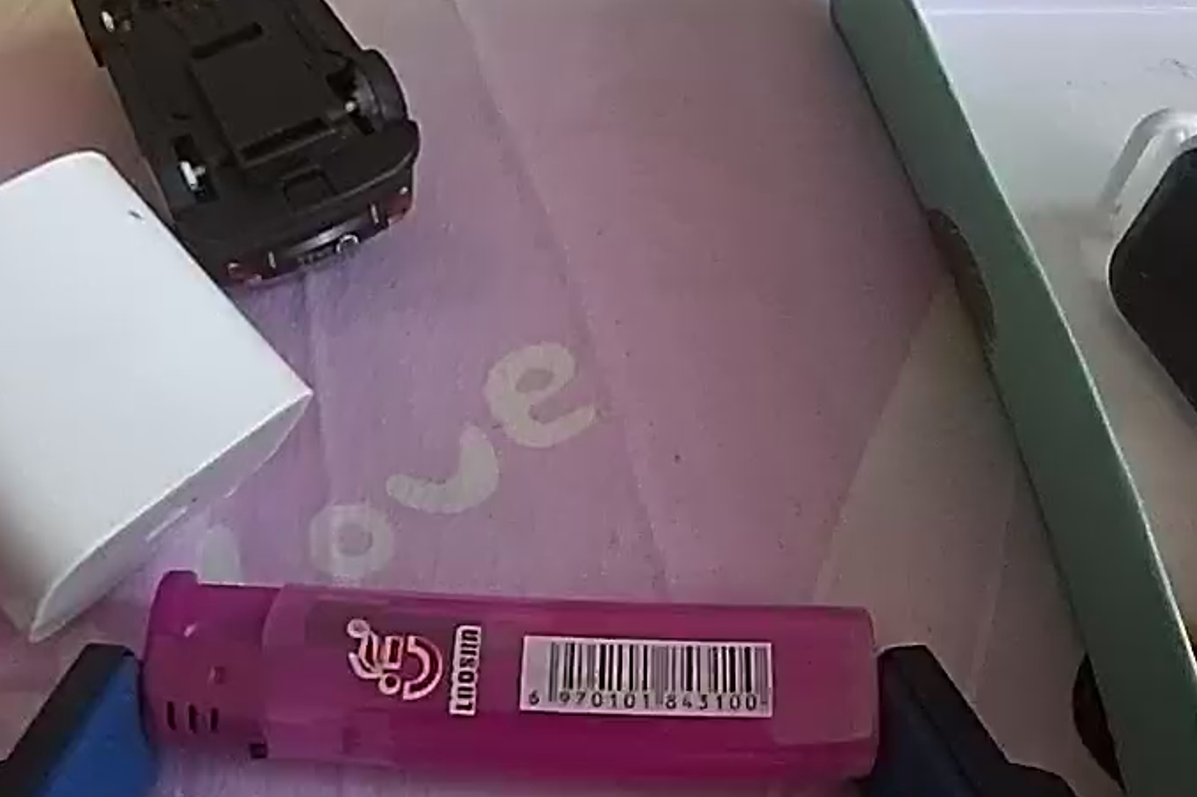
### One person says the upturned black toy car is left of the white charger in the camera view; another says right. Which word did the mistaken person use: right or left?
left

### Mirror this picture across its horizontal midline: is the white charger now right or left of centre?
left

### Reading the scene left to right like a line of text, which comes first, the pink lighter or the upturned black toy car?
the upturned black toy car

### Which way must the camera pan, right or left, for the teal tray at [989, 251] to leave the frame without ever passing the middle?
left

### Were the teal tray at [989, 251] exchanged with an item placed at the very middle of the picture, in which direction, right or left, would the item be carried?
right

